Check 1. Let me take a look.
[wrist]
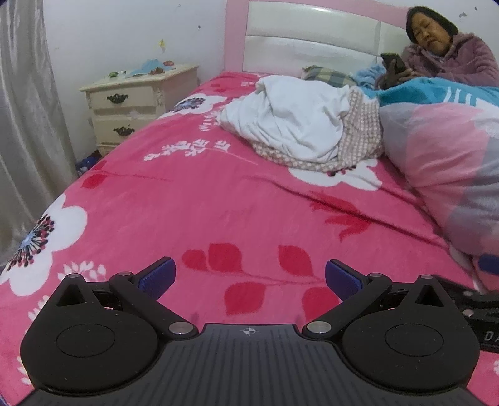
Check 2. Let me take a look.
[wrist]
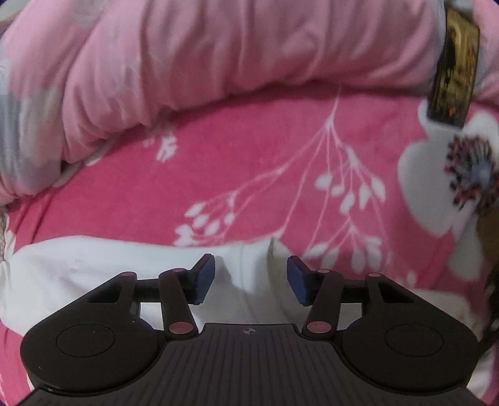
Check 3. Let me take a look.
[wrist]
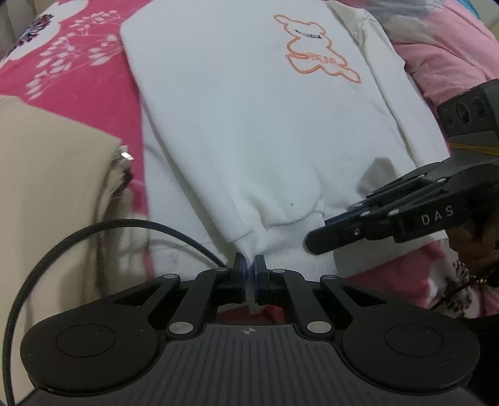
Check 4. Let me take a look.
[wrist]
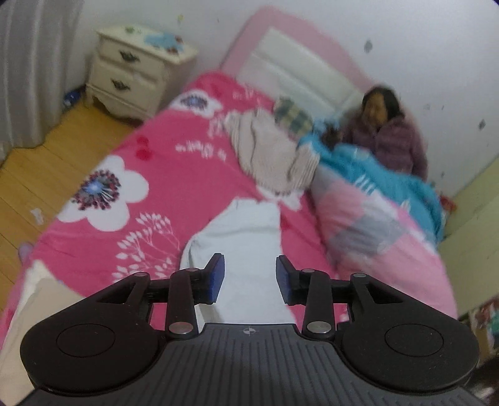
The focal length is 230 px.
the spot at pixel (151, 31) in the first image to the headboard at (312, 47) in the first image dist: 35.4 inches
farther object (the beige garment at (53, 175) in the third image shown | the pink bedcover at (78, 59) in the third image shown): The pink bedcover
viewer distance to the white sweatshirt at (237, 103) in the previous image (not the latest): 8.2 inches
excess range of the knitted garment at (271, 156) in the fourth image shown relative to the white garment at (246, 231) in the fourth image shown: 10.0 inches
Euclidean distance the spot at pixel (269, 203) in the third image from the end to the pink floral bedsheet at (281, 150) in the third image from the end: 1.8 inches
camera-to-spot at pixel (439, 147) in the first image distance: 10.9 inches
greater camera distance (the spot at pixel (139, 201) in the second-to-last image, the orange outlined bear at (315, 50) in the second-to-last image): The orange outlined bear at (315, 50) in the second-to-last image
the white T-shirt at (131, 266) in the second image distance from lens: 6.3 inches
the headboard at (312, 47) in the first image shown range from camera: 33.5 inches
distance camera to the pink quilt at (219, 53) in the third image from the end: 6.8 inches
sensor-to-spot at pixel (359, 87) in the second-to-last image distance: 11.3 inches
